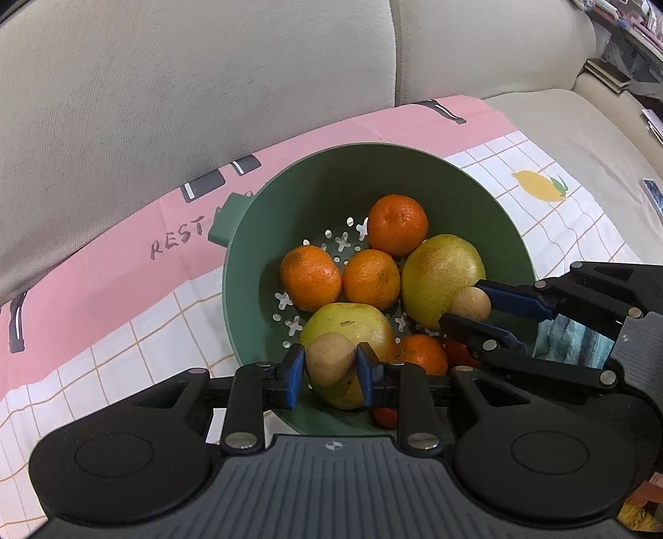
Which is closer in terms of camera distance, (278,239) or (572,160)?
(278,239)

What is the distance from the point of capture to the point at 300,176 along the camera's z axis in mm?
190

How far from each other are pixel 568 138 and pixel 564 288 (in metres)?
0.472

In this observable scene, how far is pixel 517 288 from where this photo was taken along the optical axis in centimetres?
15.0

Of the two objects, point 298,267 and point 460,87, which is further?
point 460,87

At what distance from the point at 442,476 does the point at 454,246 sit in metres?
0.159

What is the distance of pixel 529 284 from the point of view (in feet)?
0.554

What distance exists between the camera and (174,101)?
230 mm

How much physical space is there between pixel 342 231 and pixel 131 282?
18.9 cm

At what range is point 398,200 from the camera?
0.681 ft

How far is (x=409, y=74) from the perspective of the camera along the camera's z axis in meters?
0.348

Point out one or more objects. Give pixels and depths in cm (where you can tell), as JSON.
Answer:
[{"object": "small brown kiwi", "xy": [330, 359], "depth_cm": 13.9}, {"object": "phone", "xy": [655, 193]}, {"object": "pear", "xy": [348, 324], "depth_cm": 16.8}, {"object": "green colander bowl", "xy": [332, 166], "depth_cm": 19.9}]

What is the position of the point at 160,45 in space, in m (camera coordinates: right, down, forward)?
(-0.156, -0.209, 0.187)

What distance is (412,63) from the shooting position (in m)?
0.338

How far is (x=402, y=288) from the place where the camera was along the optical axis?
207 mm

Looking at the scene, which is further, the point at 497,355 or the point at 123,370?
the point at 123,370

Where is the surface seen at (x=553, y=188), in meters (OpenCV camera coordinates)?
(0.279, -0.112, 0.306)

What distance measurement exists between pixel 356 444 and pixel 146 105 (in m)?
0.308
